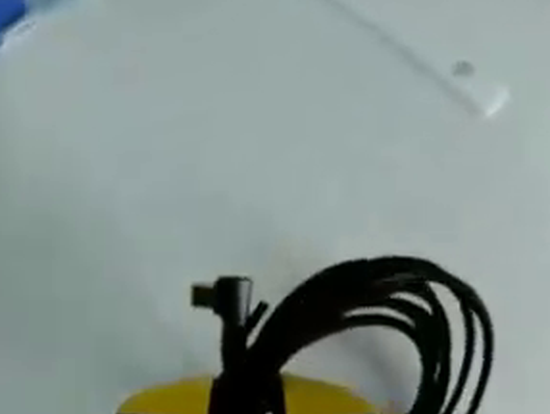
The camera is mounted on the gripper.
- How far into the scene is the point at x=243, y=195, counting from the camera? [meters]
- 0.202 meters.
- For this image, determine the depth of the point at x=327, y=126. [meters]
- 0.233 meters.
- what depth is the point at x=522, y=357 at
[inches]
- 7.2 inches.
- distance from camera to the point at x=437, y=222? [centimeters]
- 21.4 centimeters.
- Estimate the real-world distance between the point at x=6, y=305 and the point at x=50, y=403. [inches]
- 2.0 inches.
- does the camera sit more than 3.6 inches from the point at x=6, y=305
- Yes.
